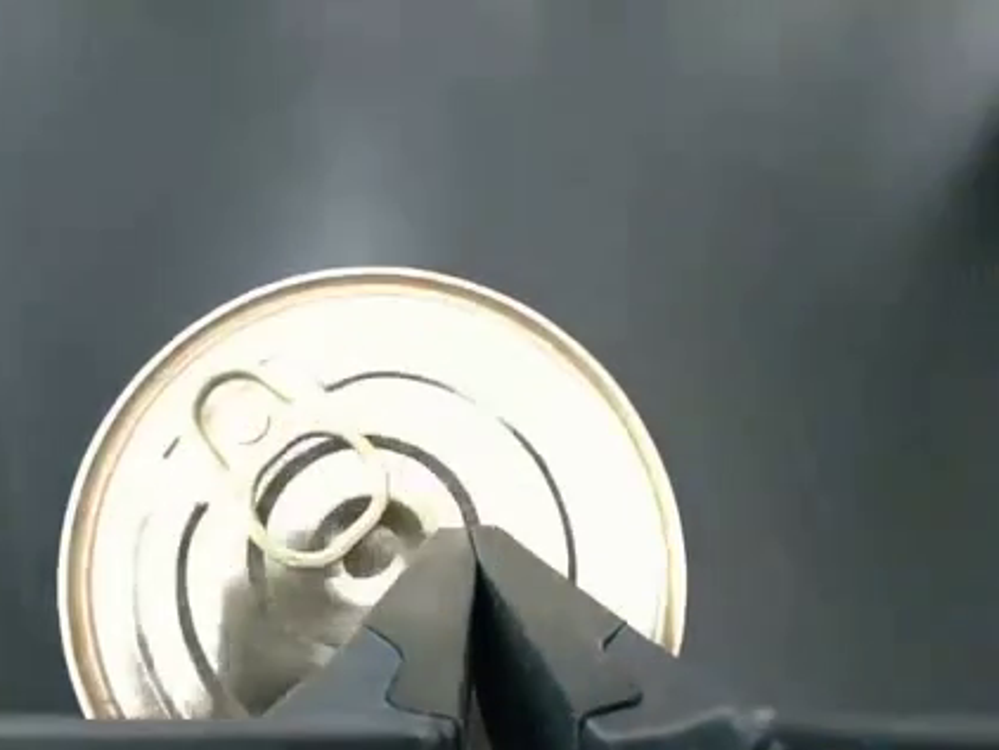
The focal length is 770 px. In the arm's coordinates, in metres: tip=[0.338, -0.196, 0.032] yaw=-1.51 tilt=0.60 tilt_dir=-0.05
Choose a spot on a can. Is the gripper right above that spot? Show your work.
Can: pixel (249, 417)
Going straight down, the gripper lands at: (443, 582)
Error right in the picture ~ -0.037 m
Error up in the picture ~ 0.029 m
Picture right, in the arm's axes = (cos(yaw), sin(yaw)) = (cos(-1.51), sin(-1.51)) = (0.061, -0.998)
Picture up, in the arm's axes = (-sin(yaw), cos(yaw)) = (0.998, 0.061)
Move = error right * picture right + error up * picture up = -0.037 * (0.061, -0.998) + 0.029 * (0.998, 0.061) = (0.027, 0.039) m
Target = tip + move = (0.338, -0.196) + (0.027, 0.039) = (0.365, -0.157) m
Length of the move = sqrt(0.027**2 + 0.039**2) = 0.047 m
Lined up (within 0.02 m)? 0.047 >= 0.02, so no
